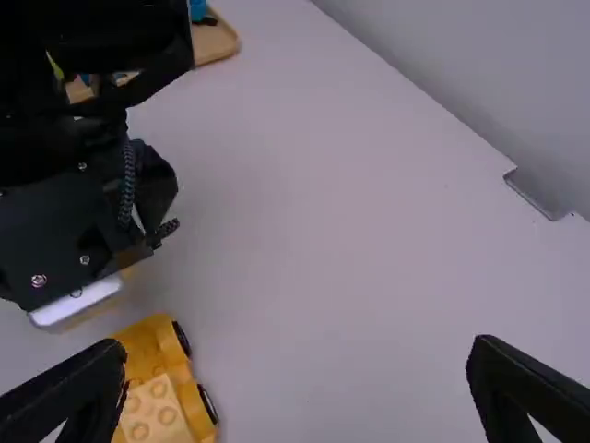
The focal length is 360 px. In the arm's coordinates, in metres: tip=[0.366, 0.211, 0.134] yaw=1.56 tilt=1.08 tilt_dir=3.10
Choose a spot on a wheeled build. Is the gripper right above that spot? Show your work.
Wheeled build: pixel (158, 406)
Going straight down, the gripper lands at: (288, 433)
Offset right in the image ≈ -0.077 m
Offset up in the image ≈ 0.010 m
Image right, in the arm's axes = (cos(yaw), sin(yaw)) = (cos(1.56), sin(1.56)) = (0.011, 1.000)
Image up, in the arm's axes = (-sin(yaw), cos(yaw)) = (-1.000, 0.011)
Move = offset right × image right + offset up × image up = -0.077 × (0.011, 1.000) + 0.010 × (-1.000, 0.011) = (-0.011, -0.077) m
New position = tip + move = (0.366, 0.211) + (-0.011, -0.077) = (0.355, 0.134) m
Distance to move = √((-0.011)² + (-0.077)²) = 0.078 m
Lined up (within 0.02 m)? 0.078 ≥ 0.02, so no
